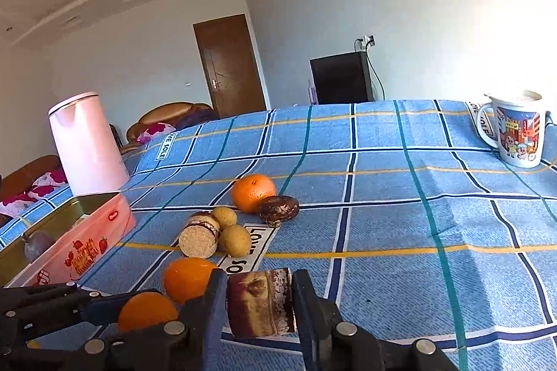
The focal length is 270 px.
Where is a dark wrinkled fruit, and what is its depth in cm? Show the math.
Pixel: (276, 209)
Endpoints: (260, 218), (295, 199)
Apparent size = √((295 − 260)² + (218 − 199)²) = 40 px
True size ≈ 3.6 cm
Depth = focal length × true size ÷ apparent size = 270 × 3.6 ÷ 40 = 24.3 cm
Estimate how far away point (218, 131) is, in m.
0.51
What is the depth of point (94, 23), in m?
3.06
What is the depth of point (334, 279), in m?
0.17
